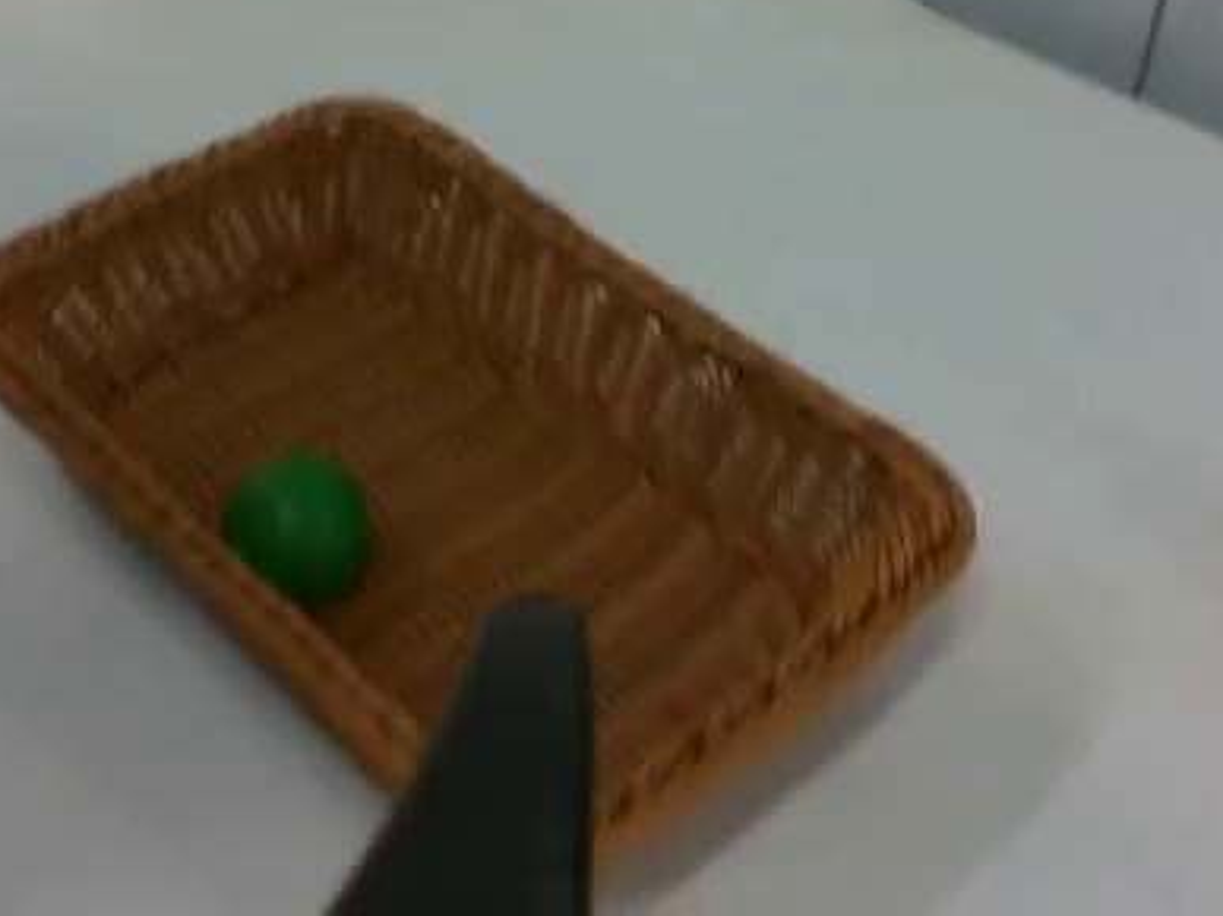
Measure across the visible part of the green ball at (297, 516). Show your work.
Actual size ~ 4.4 cm
Endpoints: (252, 471), (357, 576)
Size in pixels = sqrt((357 - 252)**2 + (576 - 471)**2) = 148 px
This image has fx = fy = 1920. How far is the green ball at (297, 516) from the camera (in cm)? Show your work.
Depth = focal length * actual size / size in pixels = 1920 * 4.4 / 148 = 57.1 cm
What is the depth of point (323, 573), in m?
0.559
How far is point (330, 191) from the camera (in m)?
0.707
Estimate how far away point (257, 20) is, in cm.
87.1
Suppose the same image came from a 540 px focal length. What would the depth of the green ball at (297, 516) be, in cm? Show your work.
Depth = focal length * actual size / size in pixels = 540 * 4.4 / 148 = 16.1 cm
